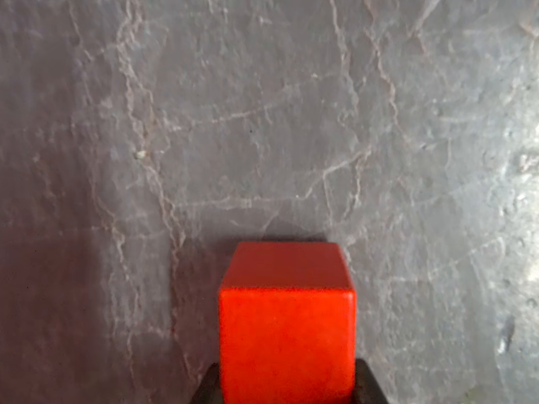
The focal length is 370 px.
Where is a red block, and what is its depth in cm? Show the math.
Location: (288, 294)
Endpoints: (220, 371), (354, 371)
Apparent size = 354 - 220 = 134 px
Physical size ~ 2.9 cm
Distance from the camera = focal length * physical size / apparent size = 370 * 2.9 / 134 = 8.0 cm
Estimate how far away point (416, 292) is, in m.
0.11
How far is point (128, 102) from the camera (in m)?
0.11
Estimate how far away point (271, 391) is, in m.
0.08
